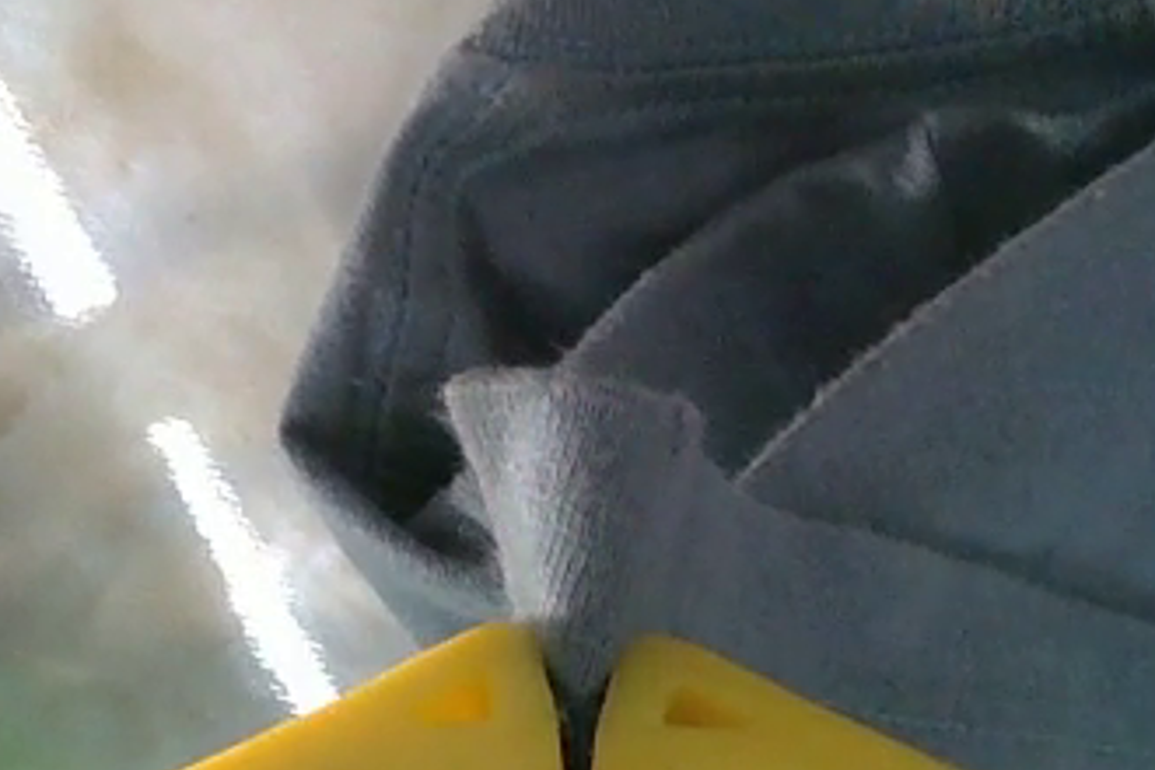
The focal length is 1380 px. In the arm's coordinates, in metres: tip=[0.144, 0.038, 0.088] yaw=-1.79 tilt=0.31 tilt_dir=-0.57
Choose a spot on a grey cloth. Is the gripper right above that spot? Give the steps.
Grey cloth: at (1076, 292)
Going straight down, the gripper lands at: (512, 396)
Offset right in the image ≈ 0.063 m
Offset up in the image ≈ 0.014 m
Image right, in the arm's axes = (cos(yaw), sin(yaw)) = (cos(-1.79), sin(-1.79)) = (-0.217, -0.976)
Image up, in the arm's axes = (-sin(yaw), cos(yaw)) = (0.976, -0.217)
Move = offset right * image right + offset up * image up = 0.063 * (-0.217, -0.976) + 0.014 * (0.976, -0.217) = (0.000, -0.065) m
New position = tip + move = (0.144, 0.038) + (0.000, -0.065) = (0.144, -0.027) m
Length of the move = sqrt(0.000^2 + (-0.065)^2) = 0.065 m
Lined up (within 0.02 m)? 0.065 >= 0.02, so no
